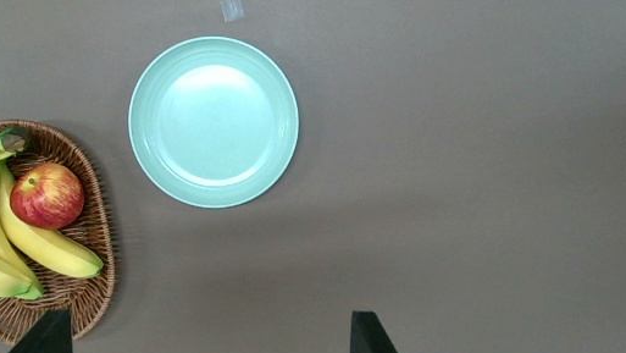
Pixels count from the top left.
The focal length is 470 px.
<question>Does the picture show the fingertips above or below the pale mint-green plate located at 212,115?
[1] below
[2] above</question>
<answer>1</answer>
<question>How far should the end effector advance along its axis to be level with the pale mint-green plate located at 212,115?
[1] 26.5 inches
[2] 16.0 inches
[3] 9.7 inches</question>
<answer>2</answer>
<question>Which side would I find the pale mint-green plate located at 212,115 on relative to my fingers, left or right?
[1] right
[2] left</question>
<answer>2</answer>
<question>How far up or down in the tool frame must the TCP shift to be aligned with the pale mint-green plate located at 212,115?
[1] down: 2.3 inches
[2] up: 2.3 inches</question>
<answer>2</answer>
